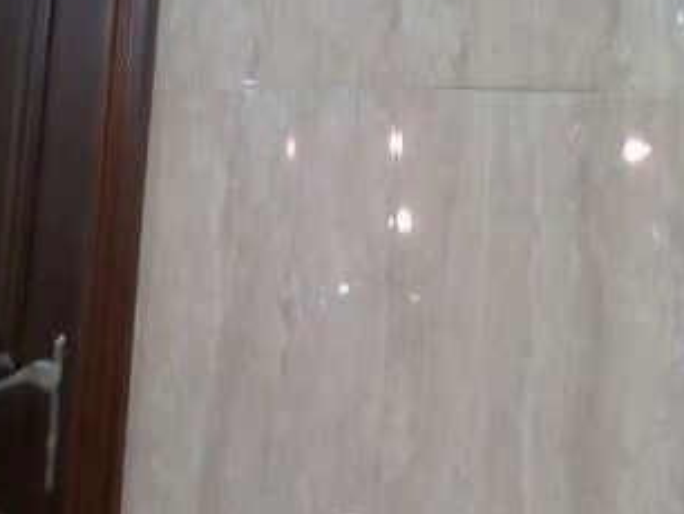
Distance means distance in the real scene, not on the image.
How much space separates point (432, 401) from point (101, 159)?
380 millimetres

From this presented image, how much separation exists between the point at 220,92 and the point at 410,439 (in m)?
0.33

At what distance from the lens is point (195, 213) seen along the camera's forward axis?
74.7cm

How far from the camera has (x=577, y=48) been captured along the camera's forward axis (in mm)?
713

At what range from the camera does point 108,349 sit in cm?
71.3

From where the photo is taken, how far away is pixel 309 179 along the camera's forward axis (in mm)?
734

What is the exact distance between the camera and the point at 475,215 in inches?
27.51

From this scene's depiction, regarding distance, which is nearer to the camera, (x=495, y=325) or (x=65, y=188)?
(x=495, y=325)

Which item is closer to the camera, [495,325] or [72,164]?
[495,325]

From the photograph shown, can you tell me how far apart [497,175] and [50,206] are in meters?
0.54

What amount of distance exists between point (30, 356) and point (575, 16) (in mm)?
663

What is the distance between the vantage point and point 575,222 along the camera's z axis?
682mm

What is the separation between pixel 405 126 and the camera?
0.73 m

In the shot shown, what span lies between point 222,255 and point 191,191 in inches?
2.48

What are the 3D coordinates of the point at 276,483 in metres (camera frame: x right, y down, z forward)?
(-0.063, 0.162, 0.682)

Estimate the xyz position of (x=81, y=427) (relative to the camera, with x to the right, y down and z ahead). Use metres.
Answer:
(-0.256, 0.126, 0.706)

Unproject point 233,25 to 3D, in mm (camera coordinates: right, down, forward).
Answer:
(-114, -178, 780)

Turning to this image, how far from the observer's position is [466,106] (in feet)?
2.37

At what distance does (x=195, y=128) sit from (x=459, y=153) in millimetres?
270

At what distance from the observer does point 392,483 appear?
2.179 ft

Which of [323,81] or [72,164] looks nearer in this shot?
[323,81]
